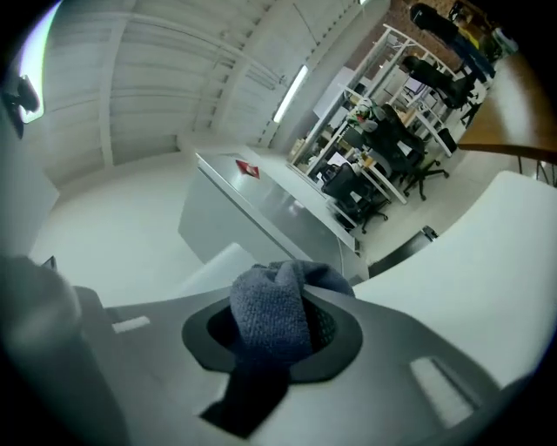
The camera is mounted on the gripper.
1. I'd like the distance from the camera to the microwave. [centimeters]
I don't see the microwave anywhere in the frame.
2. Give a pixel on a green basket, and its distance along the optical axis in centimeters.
I can't find the green basket in this picture.
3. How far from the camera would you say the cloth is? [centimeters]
6.2 cm from the camera.
